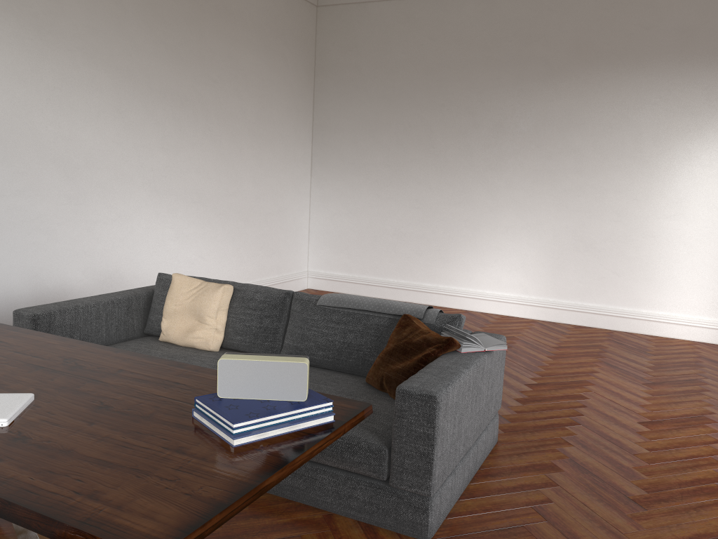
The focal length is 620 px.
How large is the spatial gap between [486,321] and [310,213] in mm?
2855

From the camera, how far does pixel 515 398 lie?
4.45 meters

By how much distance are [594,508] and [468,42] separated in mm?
5697

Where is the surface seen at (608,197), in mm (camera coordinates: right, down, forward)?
(2700, -923, 6716)

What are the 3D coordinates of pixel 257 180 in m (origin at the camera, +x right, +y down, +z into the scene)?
(-1.18, -1.20, 7.22)

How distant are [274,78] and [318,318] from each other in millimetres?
4465

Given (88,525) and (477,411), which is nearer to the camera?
(88,525)

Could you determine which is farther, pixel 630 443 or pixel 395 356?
pixel 630 443

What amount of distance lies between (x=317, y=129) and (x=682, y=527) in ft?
21.3

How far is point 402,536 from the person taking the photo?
2648 millimetres

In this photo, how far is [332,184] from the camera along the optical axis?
321 inches

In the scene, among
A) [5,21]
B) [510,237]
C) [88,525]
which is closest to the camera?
[88,525]

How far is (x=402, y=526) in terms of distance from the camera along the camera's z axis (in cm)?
266

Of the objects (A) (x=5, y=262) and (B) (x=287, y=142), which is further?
(B) (x=287, y=142)

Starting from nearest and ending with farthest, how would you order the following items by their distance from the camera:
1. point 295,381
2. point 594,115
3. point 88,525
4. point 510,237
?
point 88,525
point 295,381
point 594,115
point 510,237

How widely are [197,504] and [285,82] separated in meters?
6.78

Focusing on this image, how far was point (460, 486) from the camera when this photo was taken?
9.83 ft

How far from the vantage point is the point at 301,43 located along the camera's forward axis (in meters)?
7.72

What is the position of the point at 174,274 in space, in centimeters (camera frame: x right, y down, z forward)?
(-122, -5, 410)

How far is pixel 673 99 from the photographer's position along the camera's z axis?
6.34 metres

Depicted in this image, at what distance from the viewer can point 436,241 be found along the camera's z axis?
25.0ft

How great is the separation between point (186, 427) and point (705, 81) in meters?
6.38

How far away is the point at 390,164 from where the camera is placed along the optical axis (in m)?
7.77
